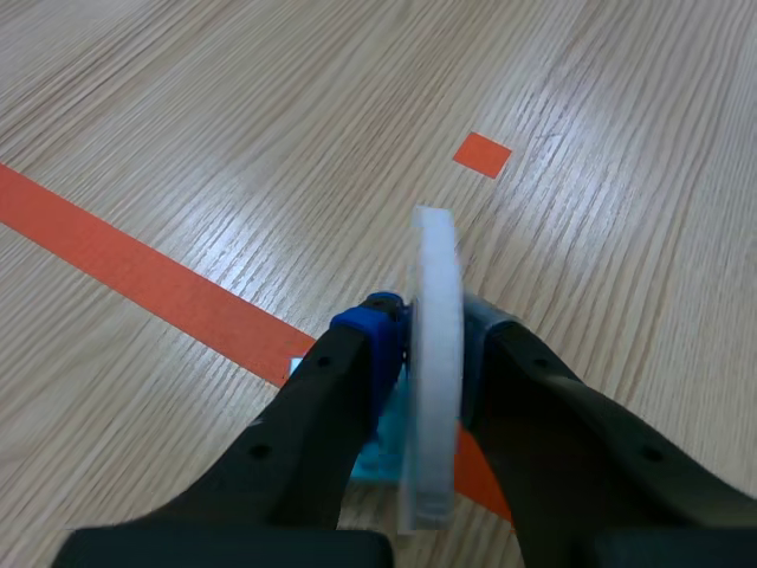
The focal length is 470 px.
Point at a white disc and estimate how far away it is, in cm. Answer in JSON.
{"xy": [427, 488], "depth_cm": 10.6}
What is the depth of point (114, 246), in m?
0.17
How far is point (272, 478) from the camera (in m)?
0.07
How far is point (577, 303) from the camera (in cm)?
16.3
